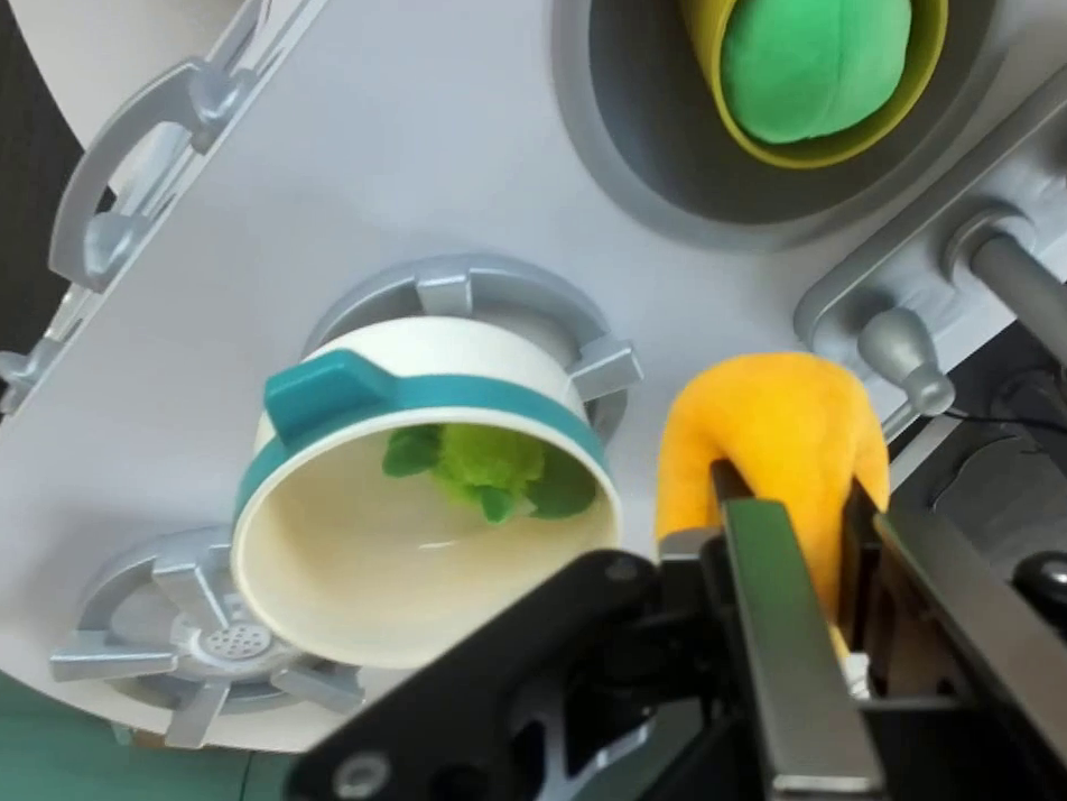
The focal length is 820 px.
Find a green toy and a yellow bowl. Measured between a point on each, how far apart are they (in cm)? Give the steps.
Green toy: at (813, 51), depth ≈ 24.3 cm
Yellow bowl: at (788, 154), depth ≈ 27.8 cm
Offset across the image ≈ 2.0 cm
Depth offset = 27.8 - 24.3 = 3.5 cm
Straight-line distance = √(offset across the image² + depth offset²) = √(2.0² + 3.5²) = 4.0 cm
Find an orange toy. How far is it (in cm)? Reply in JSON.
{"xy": [772, 412], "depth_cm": 15.3}
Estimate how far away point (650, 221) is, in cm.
30.5
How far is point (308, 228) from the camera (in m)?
0.28
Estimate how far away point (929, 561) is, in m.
0.12
